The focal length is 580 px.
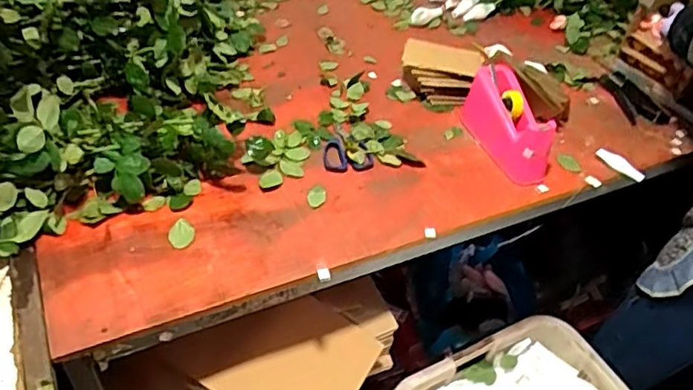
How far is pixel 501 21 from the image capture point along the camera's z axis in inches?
53.31

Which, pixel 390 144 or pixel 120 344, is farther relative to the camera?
pixel 390 144

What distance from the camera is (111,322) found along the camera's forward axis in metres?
0.704

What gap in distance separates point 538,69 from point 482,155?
264 millimetres

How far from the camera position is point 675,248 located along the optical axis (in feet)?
3.809

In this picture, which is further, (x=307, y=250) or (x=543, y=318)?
(x=543, y=318)

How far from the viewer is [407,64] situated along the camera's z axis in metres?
1.082

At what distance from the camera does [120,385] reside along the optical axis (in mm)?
802

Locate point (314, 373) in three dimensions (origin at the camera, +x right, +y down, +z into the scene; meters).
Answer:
(-0.048, 0.271, 0.885)

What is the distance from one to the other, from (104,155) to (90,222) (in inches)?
3.81

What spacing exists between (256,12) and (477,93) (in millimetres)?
506

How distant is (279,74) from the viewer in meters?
1.094

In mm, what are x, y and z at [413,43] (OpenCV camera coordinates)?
(124, -282, 1085)

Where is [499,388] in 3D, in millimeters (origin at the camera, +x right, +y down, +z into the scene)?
(327, 413, 1245)

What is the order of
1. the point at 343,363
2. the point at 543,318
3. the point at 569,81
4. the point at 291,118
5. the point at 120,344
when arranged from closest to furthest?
1. the point at 120,344
2. the point at 343,363
3. the point at 291,118
4. the point at 569,81
5. the point at 543,318

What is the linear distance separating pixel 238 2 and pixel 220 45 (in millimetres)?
172

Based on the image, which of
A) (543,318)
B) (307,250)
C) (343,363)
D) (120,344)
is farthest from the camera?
(543,318)

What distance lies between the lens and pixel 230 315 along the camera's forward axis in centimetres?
75.9

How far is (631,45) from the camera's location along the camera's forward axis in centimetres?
120.1

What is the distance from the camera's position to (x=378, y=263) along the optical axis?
0.834 metres

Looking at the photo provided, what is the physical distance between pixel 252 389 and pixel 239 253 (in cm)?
21.4

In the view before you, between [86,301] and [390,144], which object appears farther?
[390,144]

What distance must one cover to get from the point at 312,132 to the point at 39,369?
1.744 feet
